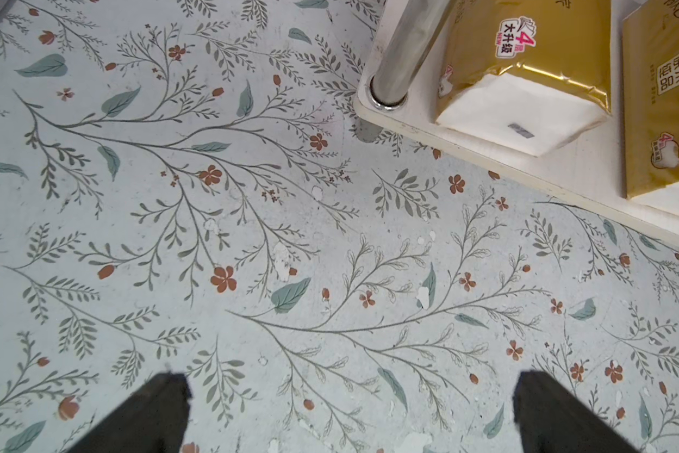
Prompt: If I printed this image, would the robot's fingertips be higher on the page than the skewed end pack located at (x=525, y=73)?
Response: No

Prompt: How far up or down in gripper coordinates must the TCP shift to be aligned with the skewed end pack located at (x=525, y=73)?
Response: 0.050 meters up

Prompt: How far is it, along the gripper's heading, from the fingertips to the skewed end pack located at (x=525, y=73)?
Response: Roughly 0.137 meters

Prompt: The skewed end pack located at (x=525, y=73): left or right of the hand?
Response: Right

